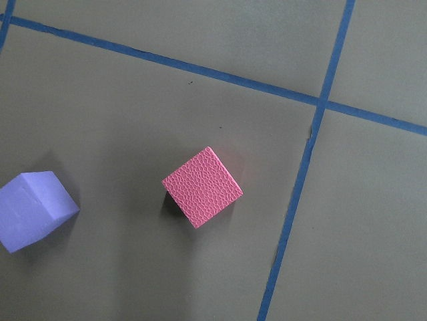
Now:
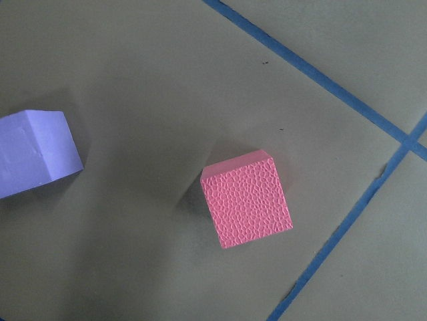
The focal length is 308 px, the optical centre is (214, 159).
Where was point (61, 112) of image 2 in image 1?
[51, 171]
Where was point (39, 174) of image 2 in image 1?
[43, 218]
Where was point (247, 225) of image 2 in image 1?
[208, 203]
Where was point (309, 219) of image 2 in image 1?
[268, 190]
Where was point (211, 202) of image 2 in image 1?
[175, 195]
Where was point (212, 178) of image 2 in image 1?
[169, 176]
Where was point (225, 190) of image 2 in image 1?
[182, 182]
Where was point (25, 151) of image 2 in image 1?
[28, 203]
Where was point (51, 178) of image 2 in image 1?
[53, 218]
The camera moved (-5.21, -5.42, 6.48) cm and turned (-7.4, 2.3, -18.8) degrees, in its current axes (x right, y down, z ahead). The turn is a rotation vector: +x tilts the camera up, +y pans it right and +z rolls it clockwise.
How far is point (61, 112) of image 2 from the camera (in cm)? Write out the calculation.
In image 1: (51, 171)
Lens distortion: small
Corrected for the turn = (51, 171) rotated by (7.4, -2.3, 18.8) degrees = (44, 74)
Disparity in y = 74 - 112 = -38 px
Pixels from centre = 74 - 159 = -85 px
Depth = (focal length * move down - pixels from centre * move ahead) / disparity = (308 * (-5.42) - (-85) * 6.48) / (-38) = (-1669.36 - (-550.8)) / (-38) = -1118.56 / (-38) = 29.4 cm
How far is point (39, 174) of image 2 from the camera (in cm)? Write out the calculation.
In image 1: (43, 218)
Lens distortion: small
Corrected for the turn = (43, 218) rotated by (7.4, -2.3, 18.8) degrees = (24, 118)
Disparity in y = 118 - 174 = -56 px
Pixels from centre = 118 - 159 = -41 px
Depth = (focal length * move down - pixels from centre * move ahead) / disparity = (308 * (-5.42) - (-41) * 6.48) / (-56) = (-1669.36 - (-265.68)) / (-56) = -1403.68 / (-56) = 25.1 cm
